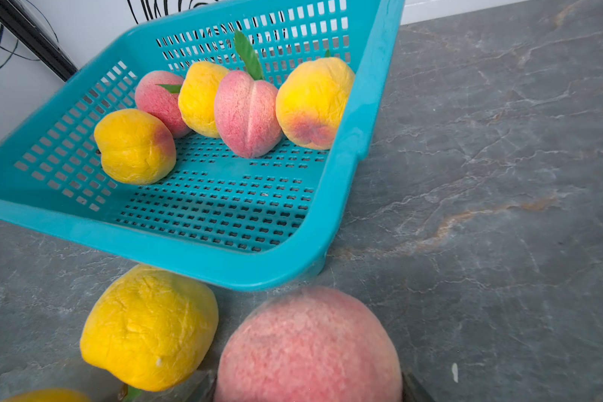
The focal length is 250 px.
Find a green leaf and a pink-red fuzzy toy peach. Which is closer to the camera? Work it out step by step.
Green leaf: at (244, 48), depth ≈ 22.8 cm
Pink-red fuzzy toy peach: at (309, 384), depth ≈ 7.1 cm
Comparison: 7.1 < 22.8
Closer: pink-red fuzzy toy peach
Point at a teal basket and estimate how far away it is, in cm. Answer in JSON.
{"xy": [237, 221], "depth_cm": 24.6}
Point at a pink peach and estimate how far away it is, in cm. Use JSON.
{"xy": [156, 100], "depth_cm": 29.6}
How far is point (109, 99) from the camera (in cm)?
31.2
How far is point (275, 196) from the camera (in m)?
0.251
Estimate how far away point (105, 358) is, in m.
0.141
